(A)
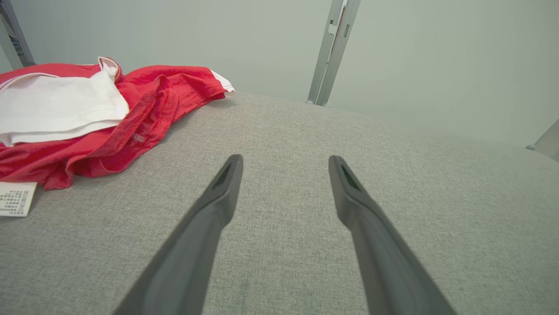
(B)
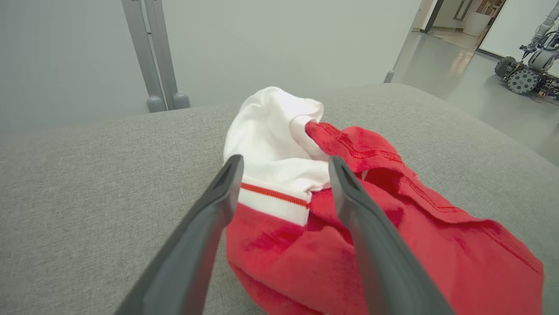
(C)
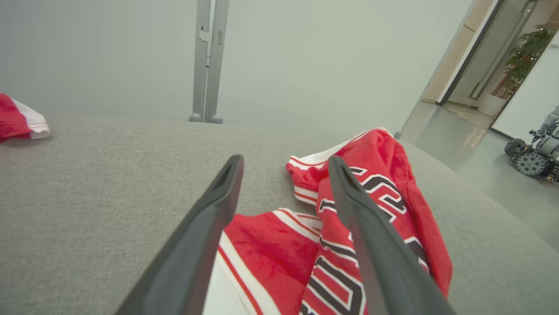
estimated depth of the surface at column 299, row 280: 0.18 metres.
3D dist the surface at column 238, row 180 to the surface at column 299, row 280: 0.13 metres.
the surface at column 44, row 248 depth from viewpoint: 0.16 metres.
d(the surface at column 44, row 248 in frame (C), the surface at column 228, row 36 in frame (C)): 0.62 metres.
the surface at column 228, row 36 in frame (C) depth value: 0.62 metres.
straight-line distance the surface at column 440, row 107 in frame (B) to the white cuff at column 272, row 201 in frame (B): 0.50 metres.
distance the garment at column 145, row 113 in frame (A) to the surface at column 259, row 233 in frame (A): 0.18 metres.
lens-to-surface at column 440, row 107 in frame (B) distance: 0.45 metres.
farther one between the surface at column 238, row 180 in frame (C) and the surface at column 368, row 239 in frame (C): The surface at column 238, row 180 in frame (C).
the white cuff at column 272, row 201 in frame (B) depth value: 0.12 metres.
